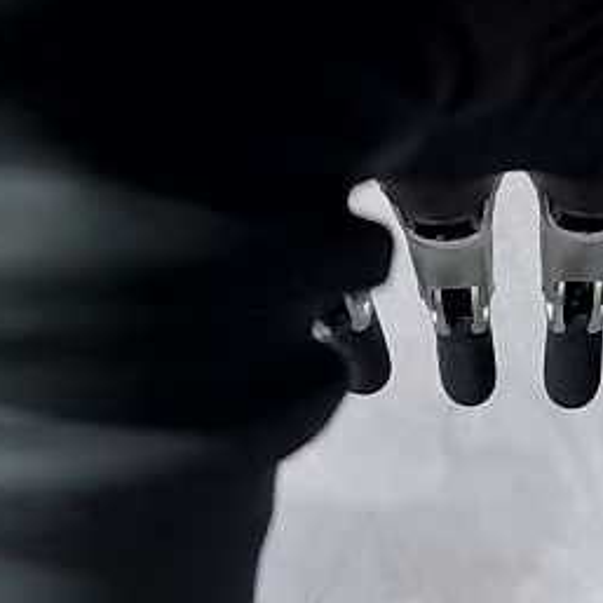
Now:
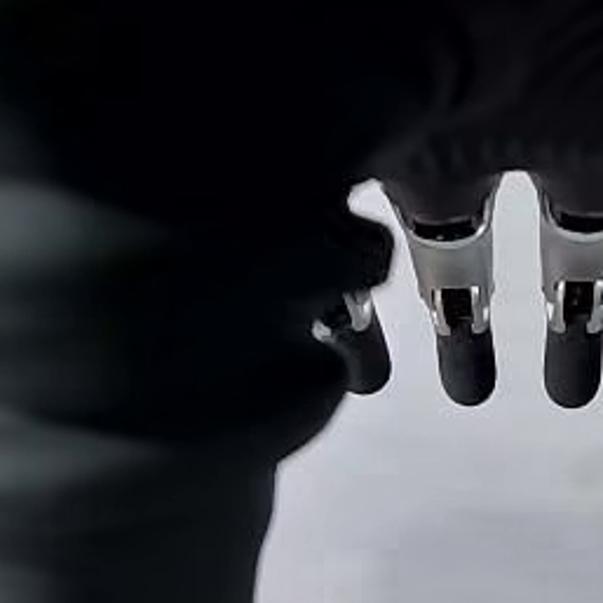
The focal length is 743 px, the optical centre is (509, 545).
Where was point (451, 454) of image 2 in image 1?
out of view
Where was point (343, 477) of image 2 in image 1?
out of view
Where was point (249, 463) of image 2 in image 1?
on the gripper
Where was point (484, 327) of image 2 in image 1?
on the gripper
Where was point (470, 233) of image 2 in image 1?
on the gripper
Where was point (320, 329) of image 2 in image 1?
on the gripper
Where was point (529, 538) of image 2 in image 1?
hidden
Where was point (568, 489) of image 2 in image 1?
hidden
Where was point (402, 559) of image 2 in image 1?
out of view
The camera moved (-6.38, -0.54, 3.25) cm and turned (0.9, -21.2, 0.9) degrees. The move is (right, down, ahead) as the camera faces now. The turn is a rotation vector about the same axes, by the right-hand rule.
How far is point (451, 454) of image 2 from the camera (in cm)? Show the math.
Same point in image 1: out of view, so can't triangulate
Depth by eye ≈ 36.8 cm
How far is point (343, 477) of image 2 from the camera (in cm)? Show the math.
Same point in image 1: out of view, so can't triangulate
Depth by eye ≈ 35.3 cm
